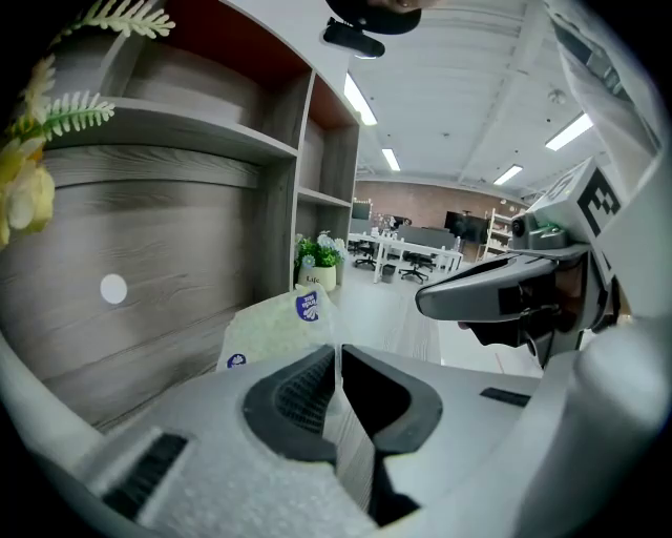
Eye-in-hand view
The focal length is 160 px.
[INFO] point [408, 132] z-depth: 251 centimeters
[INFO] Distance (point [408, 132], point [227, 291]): 394 centimeters
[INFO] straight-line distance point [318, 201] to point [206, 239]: 27 centimeters
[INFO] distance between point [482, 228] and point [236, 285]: 611 centimeters
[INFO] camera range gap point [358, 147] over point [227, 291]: 11 centimeters
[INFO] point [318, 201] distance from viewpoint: 39 centimeters
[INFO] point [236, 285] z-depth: 33 centimeters
